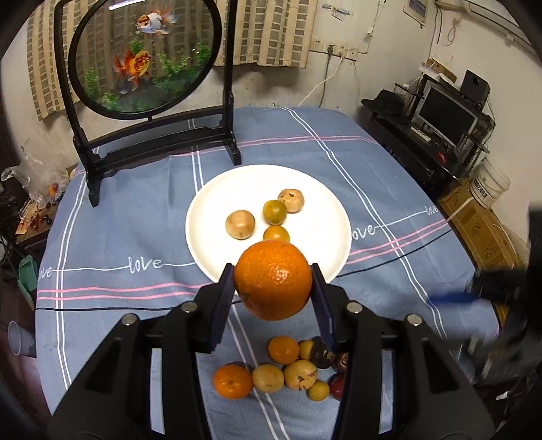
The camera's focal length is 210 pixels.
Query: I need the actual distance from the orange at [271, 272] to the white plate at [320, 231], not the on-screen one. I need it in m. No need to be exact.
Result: Roughly 0.26 metres
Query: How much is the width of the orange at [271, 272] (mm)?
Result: Roughly 40 millimetres
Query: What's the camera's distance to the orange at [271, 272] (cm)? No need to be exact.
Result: Roughly 10 centimetres
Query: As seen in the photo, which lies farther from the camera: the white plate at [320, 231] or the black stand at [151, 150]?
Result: The black stand
